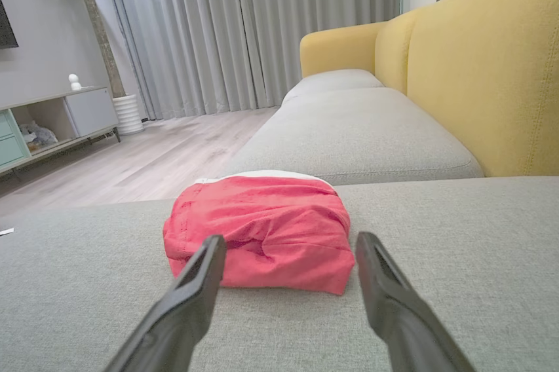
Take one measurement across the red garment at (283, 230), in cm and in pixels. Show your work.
True span ≈ 16.9 cm
Edges: (166, 222), (347, 235)
Span in the image = √((347 − 166)² + (235 − 222)²) = 181 px
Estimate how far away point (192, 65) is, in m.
3.616
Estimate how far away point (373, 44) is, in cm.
249.8
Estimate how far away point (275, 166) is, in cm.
69.3
